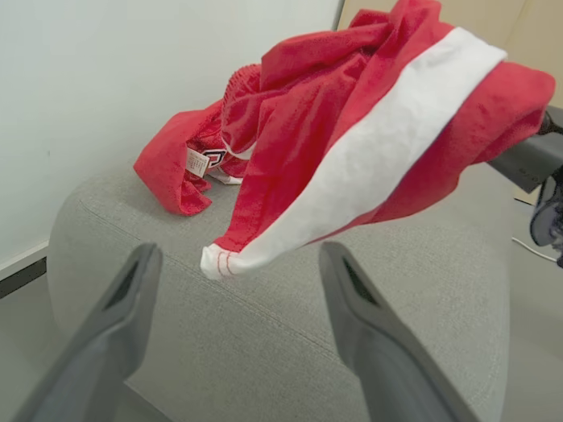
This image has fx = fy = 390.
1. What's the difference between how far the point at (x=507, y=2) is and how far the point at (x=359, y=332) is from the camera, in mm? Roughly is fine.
About 1152 mm.
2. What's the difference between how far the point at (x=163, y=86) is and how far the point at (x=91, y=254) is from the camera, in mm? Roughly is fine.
About 426 mm.
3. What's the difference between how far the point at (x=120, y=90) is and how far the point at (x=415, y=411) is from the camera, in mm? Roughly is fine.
About 699 mm.
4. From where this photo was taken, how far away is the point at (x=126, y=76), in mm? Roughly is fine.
About 766 mm.
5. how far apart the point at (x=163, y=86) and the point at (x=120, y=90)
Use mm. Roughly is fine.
About 128 mm.
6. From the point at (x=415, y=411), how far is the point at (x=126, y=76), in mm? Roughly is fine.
About 834 mm.
